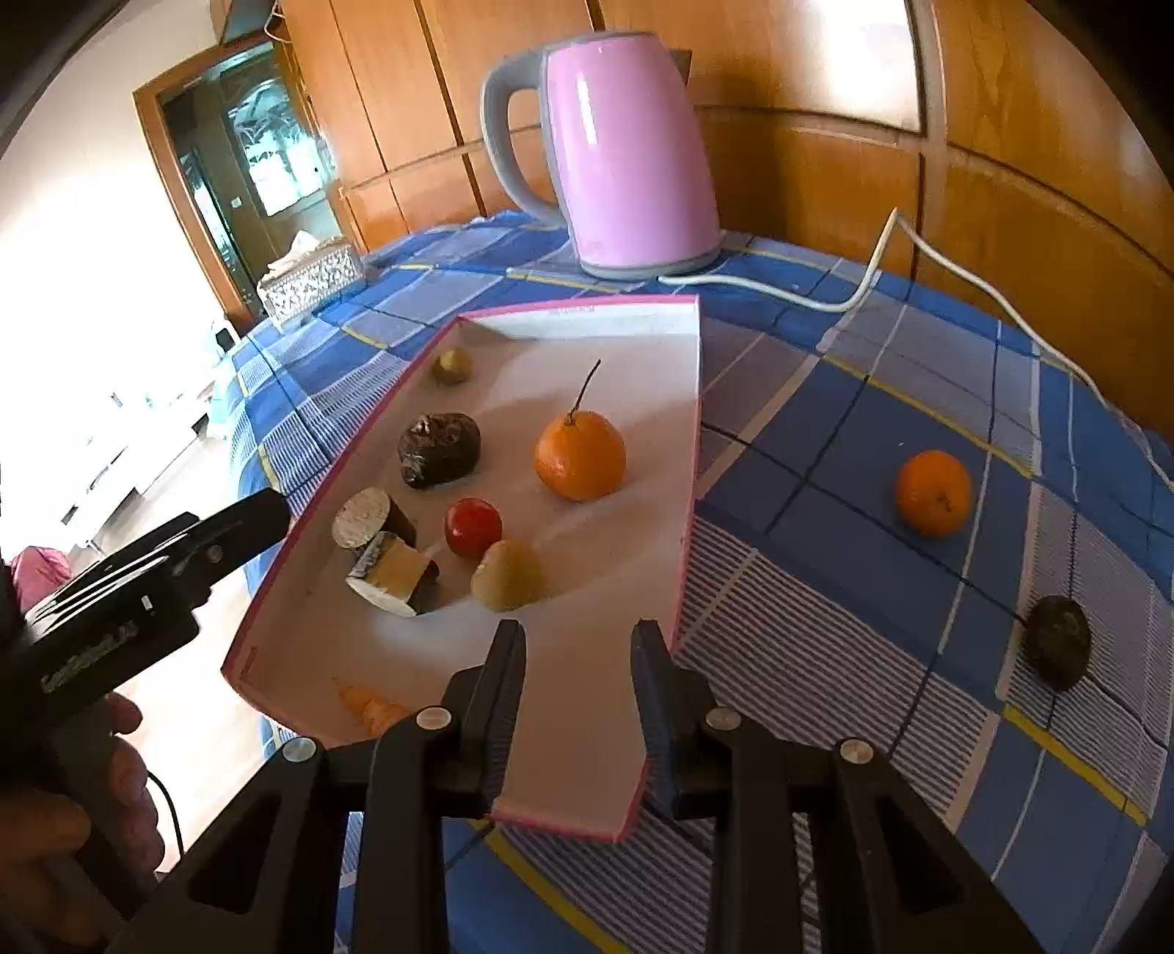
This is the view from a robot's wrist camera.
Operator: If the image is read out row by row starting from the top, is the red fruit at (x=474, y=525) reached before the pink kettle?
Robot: no
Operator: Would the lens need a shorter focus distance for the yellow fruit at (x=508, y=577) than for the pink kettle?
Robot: yes
